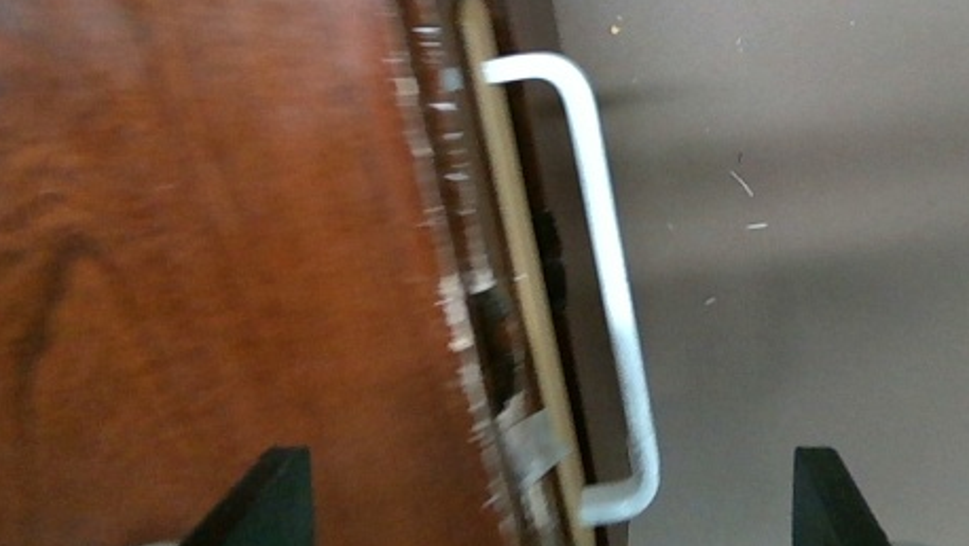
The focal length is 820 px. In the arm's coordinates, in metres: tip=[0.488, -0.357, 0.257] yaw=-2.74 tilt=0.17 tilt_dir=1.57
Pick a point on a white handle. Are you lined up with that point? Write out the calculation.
White handle: pixel (606, 502)
Where the gripper would land: (596, 267)
Offset right in the picture ≈ 0.002 m
Offset up in the picture ≈ -0.088 m
Picture right, in the arm's axes = (cos(yaw), sin(yaw)) = (cos(-2.74), sin(-2.74)) = (-0.920, -0.391)
Picture up, in the arm's axes = (-sin(yaw), cos(yaw)) = (0.391, -0.920)
Move = offset right × picture right + offset up × picture up = 0.002 × (-0.920, -0.391) + (-0.088) × (0.391, -0.920) = (-0.036, 0.080) m
Goal = tip + move = (0.488, -0.357) + (-0.036, 0.080) = (0.452, -0.277) m
Distance to move = √((-0.036)² + 0.080²) = 0.088 m
Lined up (within 0.02 m)? 0.088 ≥ 0.02, so no
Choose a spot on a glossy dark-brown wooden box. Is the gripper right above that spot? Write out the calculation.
Glossy dark-brown wooden box: pixel (210, 238)
Where the gripper would land: (596, 267)
Offset right in the picture ≈ -0.098 m
Offset up in the picture ≈ 0.028 m
Picture right, in the arm's axes = (cos(yaw), sin(yaw)) = (cos(-2.74), sin(-2.74)) = (-0.920, -0.391)
Picture up, in the arm's axes = (-sin(yaw), cos(yaw)) = (0.391, -0.920)
Move = offset right × picture right + offset up × picture up = -0.098 × (-0.920, -0.391) + 0.028 × (0.391, -0.920) = (0.101, 0.013) m
Goal = tip + move = (0.488, -0.357) + (0.101, 0.013) = (0.589, -0.344) m
Distance to move = √(0.101² + 0.013²) = 0.102 m
Lined up (within 0.02 m)? 0.102 ≥ 0.02, so no
